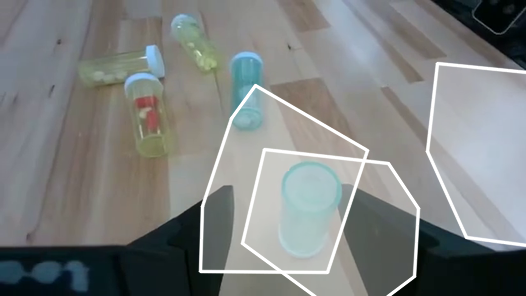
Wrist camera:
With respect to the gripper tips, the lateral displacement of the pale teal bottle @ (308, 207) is 6mm right.
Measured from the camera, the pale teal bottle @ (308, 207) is 97mm away.
